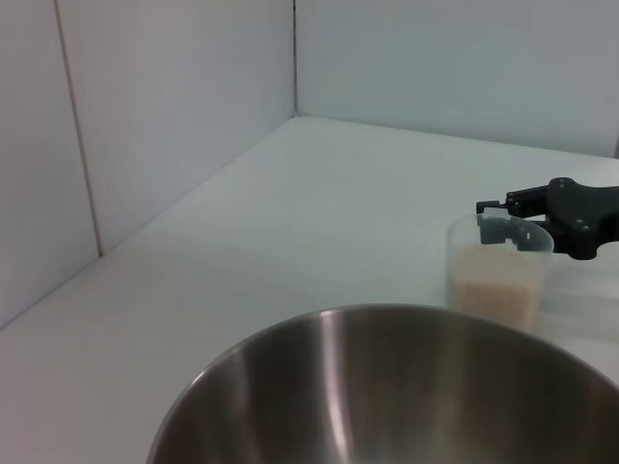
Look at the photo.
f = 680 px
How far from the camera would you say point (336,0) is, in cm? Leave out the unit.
80.5

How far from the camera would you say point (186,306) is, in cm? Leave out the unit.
53.0

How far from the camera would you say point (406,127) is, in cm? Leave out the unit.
84.8

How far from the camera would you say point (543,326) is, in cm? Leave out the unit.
50.1

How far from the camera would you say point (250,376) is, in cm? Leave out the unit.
35.1

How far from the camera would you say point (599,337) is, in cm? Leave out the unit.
48.8

